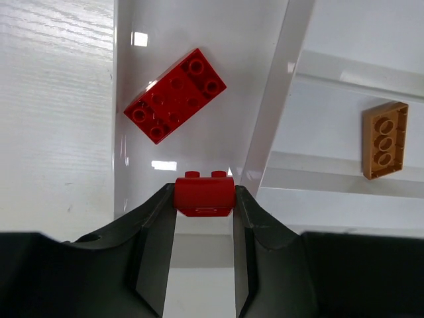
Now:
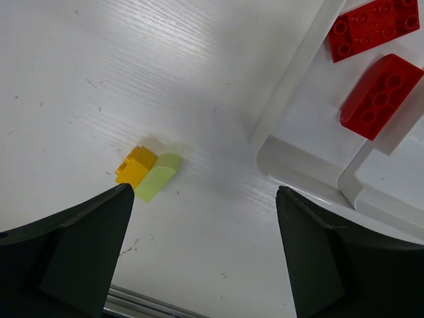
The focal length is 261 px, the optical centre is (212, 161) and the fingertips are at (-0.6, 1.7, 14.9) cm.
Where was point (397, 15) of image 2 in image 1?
[195, 84]
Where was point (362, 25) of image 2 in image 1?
[161, 104]
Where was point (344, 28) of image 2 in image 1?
[144, 114]
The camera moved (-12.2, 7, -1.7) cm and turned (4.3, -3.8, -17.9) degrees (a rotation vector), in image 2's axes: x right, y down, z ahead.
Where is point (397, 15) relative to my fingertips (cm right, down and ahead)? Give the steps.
Match in image 1: (195, 84)
Lens distortion: small
With the camera's turn undone = (195, 84) rotated by (-4.3, 3.8, 17.9) degrees = (233, 106)
Shift in x = 233 - 397 = -164 px
Pixels from centre = 233 - 212 = 21 px
Depth = (focal length * move right - pixels from centre * move ahead) / shift = (261 * (-12.2) - 21 * (-1.7)) / (-164) = (-3184.2 - (-35.7)) / (-164) = -3148.5 / (-164) = 19.2 cm
Right of the camera: about 13.9 cm
Down from the camera: about -10.9 cm
From the fingertips = (right, down, depth) - fingertips = (13.9, -10.9, 19.2) - (-0.6, 1.7, 14.9) = (14.5, -12.6, 4.3) cm
Is that point where the fingertips would close? no
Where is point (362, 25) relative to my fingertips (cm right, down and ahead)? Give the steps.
Match in image 1: (161, 104)
Lens distortion: small
With the camera's turn undone = (161, 104) rotated by (-4.3, 3.8, 17.9) degrees = (196, 114)
Shift in x = 196 - 362 = -166 px
Pixels from centre = 196 - 212 = -16 px
Depth = (focal length * move right - pixels from centre * move ahead) / shift = (261 * (-12.2) - (-16) * (-1.7)) / (-166) = (-3184.2 - 27.2) / (-166) = -3211.4 / (-166) = 19.3 cm
Right of the camera: about 11.3 cm
Down from the camera: about -10.2 cm
From the fingertips = (right, down, depth) - fingertips = (11.3, -10.2, 19.3) - (-0.6, 1.7, 14.9) = (11.9, -11.9, 4.4) cm
Is that point where the fingertips would close? no
